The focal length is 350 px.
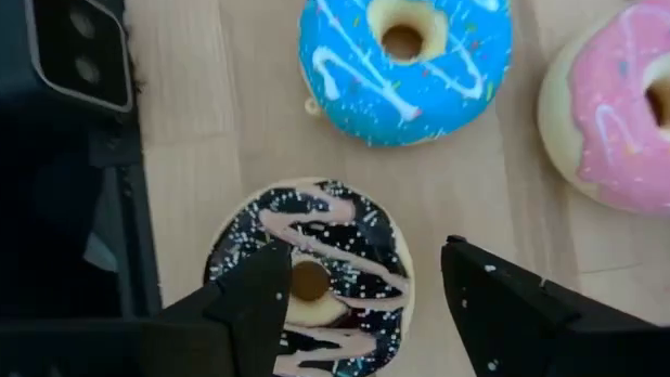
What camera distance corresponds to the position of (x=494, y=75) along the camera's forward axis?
12.8 cm

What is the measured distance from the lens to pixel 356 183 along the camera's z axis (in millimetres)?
155

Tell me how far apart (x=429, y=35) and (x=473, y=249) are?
8.5 centimetres

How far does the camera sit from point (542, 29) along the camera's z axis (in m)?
0.152

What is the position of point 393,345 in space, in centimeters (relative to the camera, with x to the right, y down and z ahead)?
(2.1, 5.8, 12.9)

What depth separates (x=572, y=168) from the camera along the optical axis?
13.4 cm

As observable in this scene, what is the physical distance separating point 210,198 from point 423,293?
10.3cm

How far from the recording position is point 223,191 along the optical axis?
0.158 metres

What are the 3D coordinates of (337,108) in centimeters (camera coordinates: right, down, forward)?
(0.1, -3.0, 13.1)

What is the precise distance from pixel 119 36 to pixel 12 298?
13.1 cm

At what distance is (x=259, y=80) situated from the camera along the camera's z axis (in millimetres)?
158

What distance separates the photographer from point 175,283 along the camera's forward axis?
15.8cm

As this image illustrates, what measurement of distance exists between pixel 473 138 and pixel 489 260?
8.0 centimetres

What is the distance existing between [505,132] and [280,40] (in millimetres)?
108

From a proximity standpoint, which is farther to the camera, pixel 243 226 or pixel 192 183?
pixel 192 183

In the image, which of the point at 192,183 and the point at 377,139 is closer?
the point at 377,139

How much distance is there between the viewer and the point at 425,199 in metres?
0.153

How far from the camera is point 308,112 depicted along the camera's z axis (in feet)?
0.513

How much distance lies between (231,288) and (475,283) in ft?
0.185

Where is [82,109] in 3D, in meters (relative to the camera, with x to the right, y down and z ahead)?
(-0.094, -0.029, 0.129)
